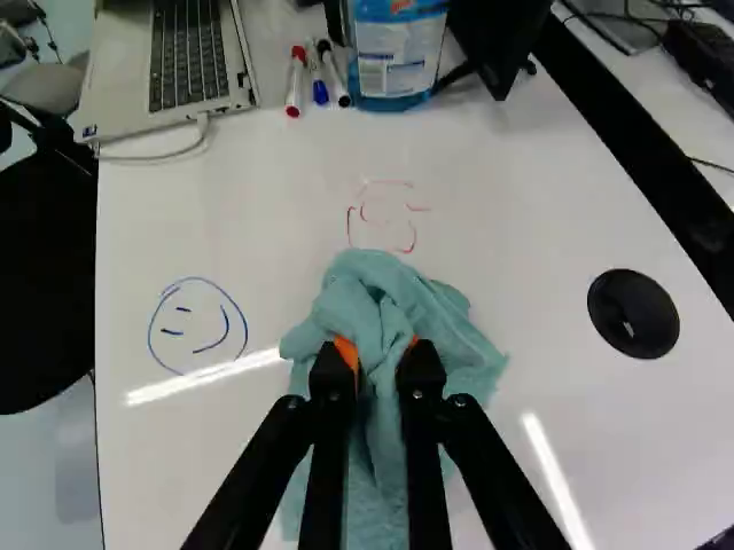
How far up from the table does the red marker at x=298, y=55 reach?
about 1.8cm

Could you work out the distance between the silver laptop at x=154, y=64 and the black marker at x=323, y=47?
about 23.6cm

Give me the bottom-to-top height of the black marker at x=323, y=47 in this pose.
about 1.6cm

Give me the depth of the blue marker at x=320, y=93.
about 34.8cm

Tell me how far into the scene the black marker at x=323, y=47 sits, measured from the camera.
about 37.4cm

